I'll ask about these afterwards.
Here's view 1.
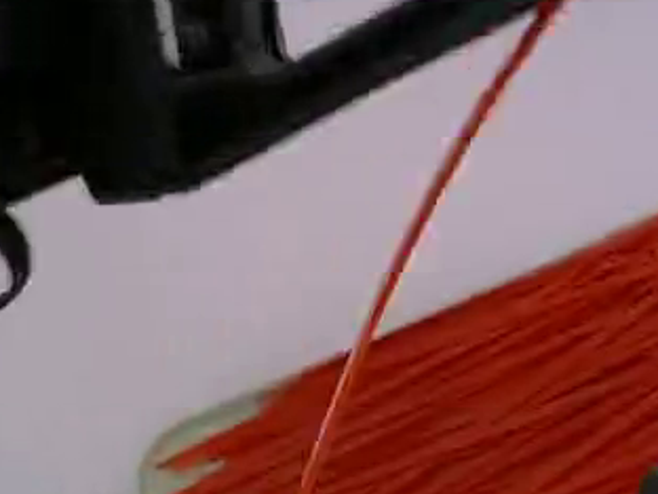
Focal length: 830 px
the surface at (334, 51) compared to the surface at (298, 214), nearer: The surface at (334, 51)
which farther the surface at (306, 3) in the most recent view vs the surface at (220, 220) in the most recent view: The surface at (306, 3) in the most recent view
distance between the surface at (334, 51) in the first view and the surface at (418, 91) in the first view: 53.2 centimeters
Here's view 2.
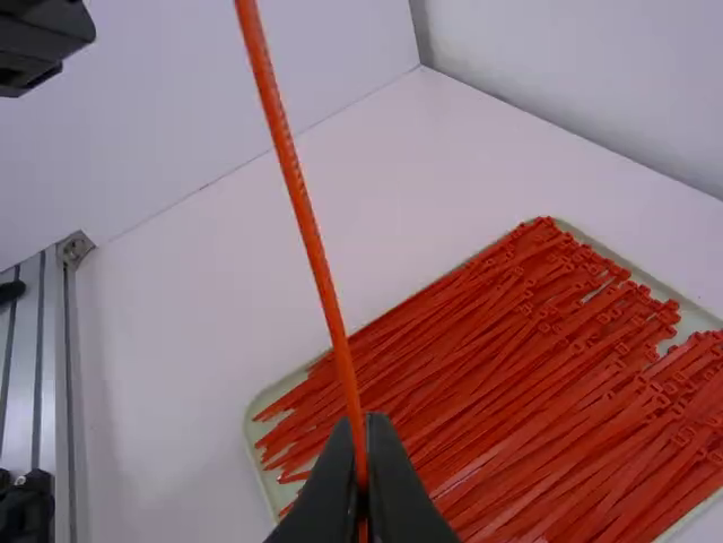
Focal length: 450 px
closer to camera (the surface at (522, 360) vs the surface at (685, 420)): The surface at (685, 420)
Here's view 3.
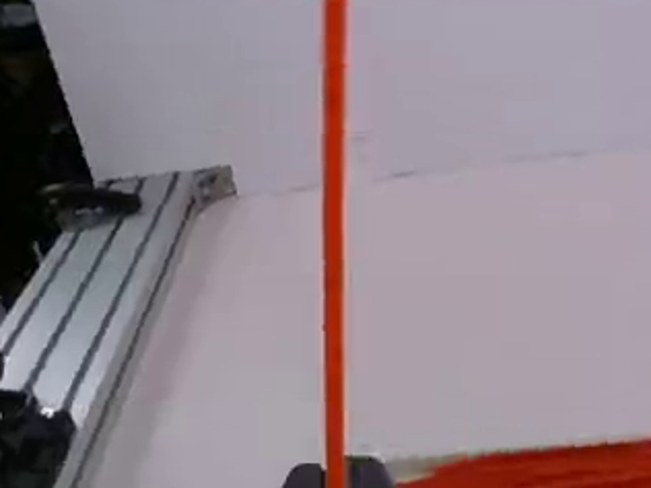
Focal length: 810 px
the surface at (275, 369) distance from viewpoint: 63.4 centimeters
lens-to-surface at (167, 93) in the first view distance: 10.6 centimeters
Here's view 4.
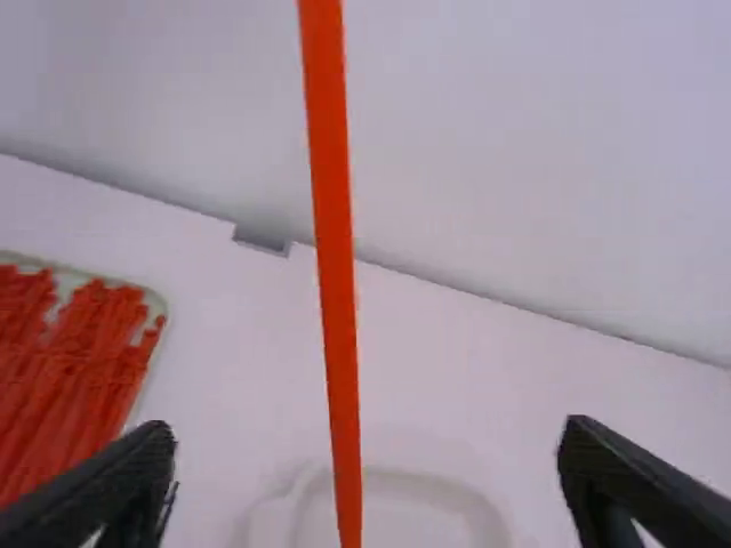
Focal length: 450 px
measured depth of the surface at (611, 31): 39.2 centimeters
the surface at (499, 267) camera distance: 59.4 centimeters
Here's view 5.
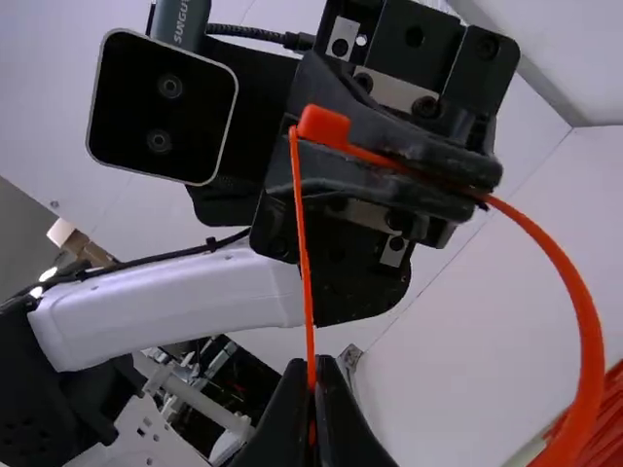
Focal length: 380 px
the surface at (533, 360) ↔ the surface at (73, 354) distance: 48.8 centimeters
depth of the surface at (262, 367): 181.5 centimeters
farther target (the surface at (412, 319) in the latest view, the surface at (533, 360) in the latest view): The surface at (412, 319) in the latest view
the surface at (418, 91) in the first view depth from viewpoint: 63.0 centimeters
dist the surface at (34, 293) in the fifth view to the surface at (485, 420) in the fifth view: 49.3 centimeters
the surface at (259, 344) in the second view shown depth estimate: 46.4 centimeters
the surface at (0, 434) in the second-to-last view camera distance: 29.2 centimeters
